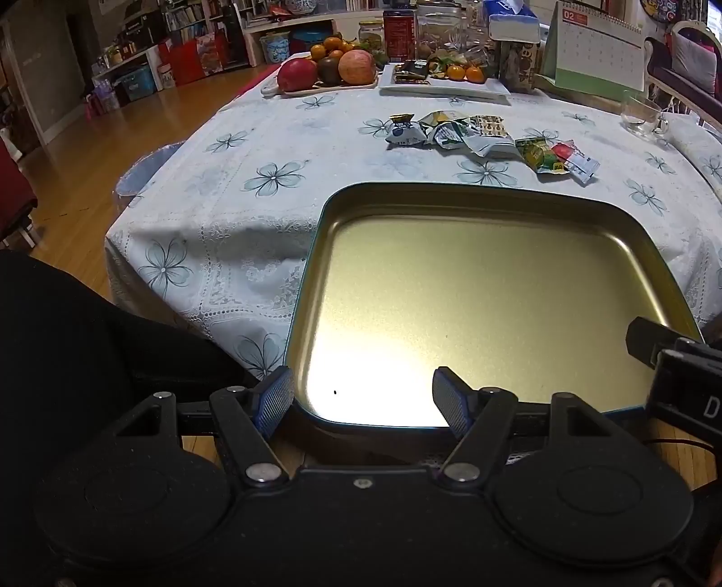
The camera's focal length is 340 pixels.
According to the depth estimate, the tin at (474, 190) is 281 millimeters from the camera.
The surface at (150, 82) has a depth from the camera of 2238 millimeters.
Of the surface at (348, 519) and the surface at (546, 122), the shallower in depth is the surface at (348, 519).
